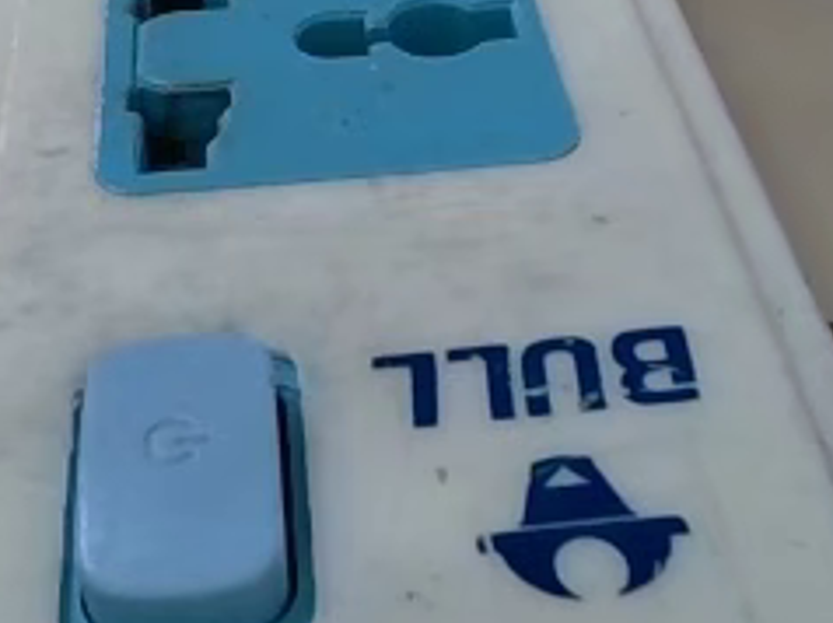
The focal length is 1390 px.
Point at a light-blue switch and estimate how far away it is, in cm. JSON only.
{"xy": [180, 537], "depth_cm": 6.6}
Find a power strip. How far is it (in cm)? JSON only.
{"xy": [400, 551], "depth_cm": 6.8}
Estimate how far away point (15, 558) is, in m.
0.069
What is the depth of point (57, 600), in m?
0.067
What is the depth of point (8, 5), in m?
0.110
